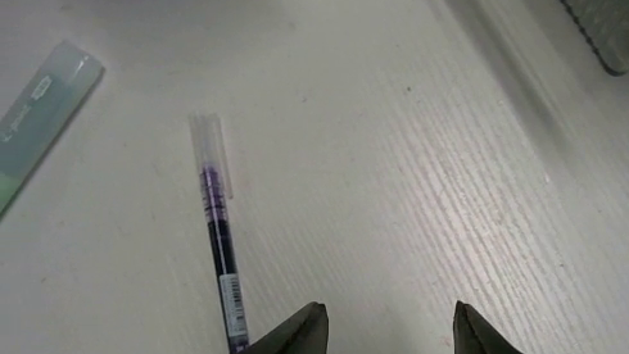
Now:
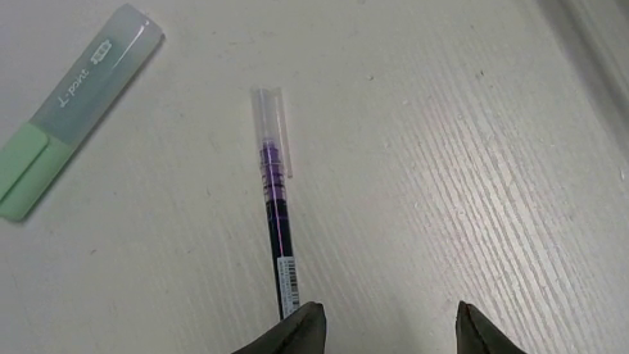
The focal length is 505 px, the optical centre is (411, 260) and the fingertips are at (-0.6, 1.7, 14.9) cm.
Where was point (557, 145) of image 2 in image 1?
[483, 154]
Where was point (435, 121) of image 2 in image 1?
[367, 137]
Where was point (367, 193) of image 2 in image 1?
[305, 209]
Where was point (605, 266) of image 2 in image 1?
[534, 265]
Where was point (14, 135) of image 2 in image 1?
out of view
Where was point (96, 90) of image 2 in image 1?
[39, 124]
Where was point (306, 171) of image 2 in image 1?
[245, 191]
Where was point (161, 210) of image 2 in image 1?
[108, 236]
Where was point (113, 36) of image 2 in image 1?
[53, 72]
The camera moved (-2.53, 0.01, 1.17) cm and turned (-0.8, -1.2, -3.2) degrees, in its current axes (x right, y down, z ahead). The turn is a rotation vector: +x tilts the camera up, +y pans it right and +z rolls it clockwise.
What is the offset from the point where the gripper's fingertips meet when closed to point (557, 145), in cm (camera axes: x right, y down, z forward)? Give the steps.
Same point in image 1: (483, 154)
Lens distortion: small
With the camera's turn undone = (483, 154) rotated by (0.8, 1.2, 3.2) degrees = (500, 151)
Disparity in x = 500 − 557 = -57 px
Pixels from centre = 500 − 411 = 89 px
Depth = (focal length × move right − pixels from centre × move ahead) ÷ disparity = (505 × (-2.53) − 89 × 1.17) ÷ (-57) = (-1277.65 − 104.13) ÷ (-57) = -1381.78 ÷ (-57) = 24.2 cm
Right of the camera = (x − centre x) × depth ÷ focal length = (557 − 411) × 24.2 ÷ 505 = 7.0 cm
Down from the camera = (y − centre y) × depth ÷ focal length = (145 − 260) × 24.2 ÷ 505 = -5.5 cm
From the fingertips = (right, down, depth) − fingertips = (7.0, -5.5, 24.2) − (-0.6, 1.7, 14.9) = (7.6, -7.2, 9.3) cm
If I closed now, would that point be between the fingertips? no
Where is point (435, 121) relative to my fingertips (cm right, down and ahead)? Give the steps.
Same point in image 1: (367, 137)
Lens distortion: small
With the camera's turn undone = (367, 137) rotated by (0.8, 1.2, 3.2) degrees = (385, 128)
Disparity in x = 385 − 435 = -50 px
Pixels from centre = 385 − 411 = -26 px
Depth = (focal length × move right − pixels from centre × move ahead) ÷ disparity = (505 × (-2.53) − (-26) × 1.17) ÷ (-50) = (-1277.65 − (-30.42)) ÷ (-50) = -1247.23 ÷ (-50) = 24.9 cm
Right of the camera = (x − centre x) × depth ÷ focal length = (435 − 411) × 24.9 ÷ 505 = 1.2 cm
Down from the camera = (y − centre y) × depth ÷ focal length = (121 − 260) × 24.9 ÷ 505 = -6.9 cm
From the fingertips = (right, down, depth) − fingertips = (1.2, -6.9, 24.9) − (-0.6, 1.7, 14.9) = (1.8, -8.6, 10.0) cm
If I closed now, would that point be between the fingertips? no
